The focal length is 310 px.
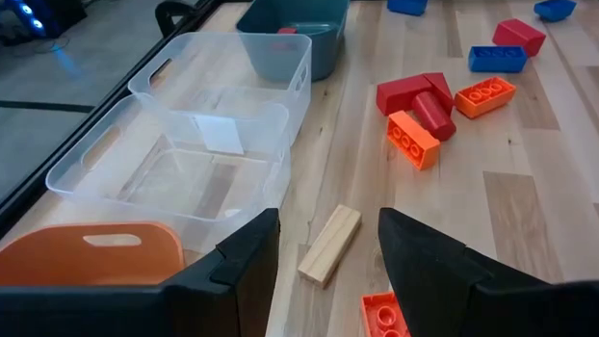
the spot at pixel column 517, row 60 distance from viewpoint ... 0.416 m
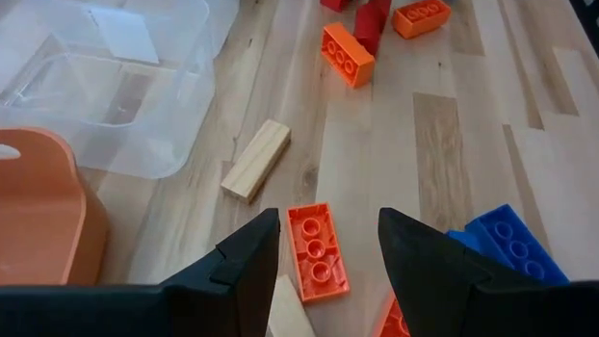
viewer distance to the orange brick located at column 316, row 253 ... 0.222 m
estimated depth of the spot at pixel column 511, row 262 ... 0.224 m
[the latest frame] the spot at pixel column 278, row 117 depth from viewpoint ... 0.301 m
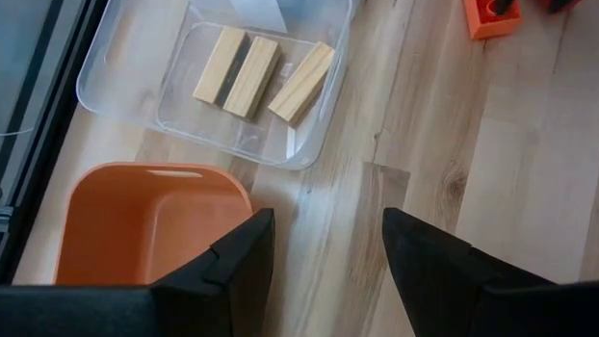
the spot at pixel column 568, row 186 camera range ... 0.236 m
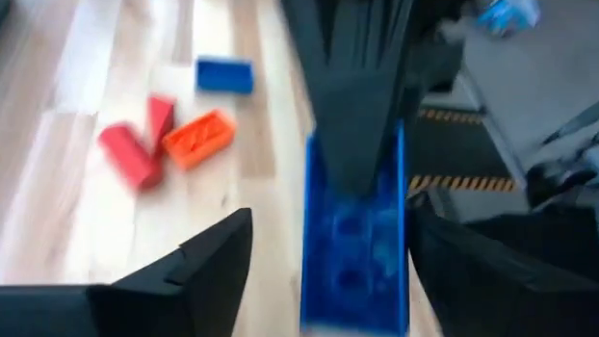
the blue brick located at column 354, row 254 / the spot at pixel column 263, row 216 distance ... 0.223 m
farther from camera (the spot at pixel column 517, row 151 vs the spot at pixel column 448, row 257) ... the spot at pixel column 517, row 151
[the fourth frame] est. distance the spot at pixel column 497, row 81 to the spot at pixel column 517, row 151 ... 0.702 m
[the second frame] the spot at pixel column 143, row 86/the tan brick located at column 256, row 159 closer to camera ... the tan brick located at column 256, row 159
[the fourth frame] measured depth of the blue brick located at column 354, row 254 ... 0.091 m
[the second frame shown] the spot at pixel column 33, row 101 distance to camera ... 0.292 m
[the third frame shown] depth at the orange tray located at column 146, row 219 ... 0.293 m
